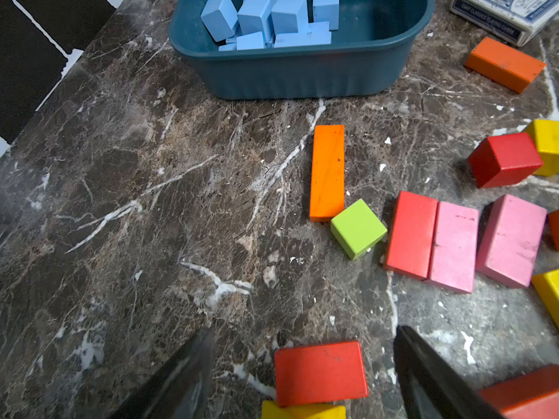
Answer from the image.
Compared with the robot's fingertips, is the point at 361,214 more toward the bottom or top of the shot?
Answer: top
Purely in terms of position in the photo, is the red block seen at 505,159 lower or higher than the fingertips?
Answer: higher
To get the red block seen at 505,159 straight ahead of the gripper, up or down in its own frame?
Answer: up
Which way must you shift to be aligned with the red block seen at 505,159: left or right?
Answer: right
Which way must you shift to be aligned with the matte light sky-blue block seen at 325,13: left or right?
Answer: right
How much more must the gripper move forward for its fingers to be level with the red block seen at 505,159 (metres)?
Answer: approx. 0.110 metres
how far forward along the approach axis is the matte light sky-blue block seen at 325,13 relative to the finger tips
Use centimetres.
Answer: approx. 28.0 centimetres
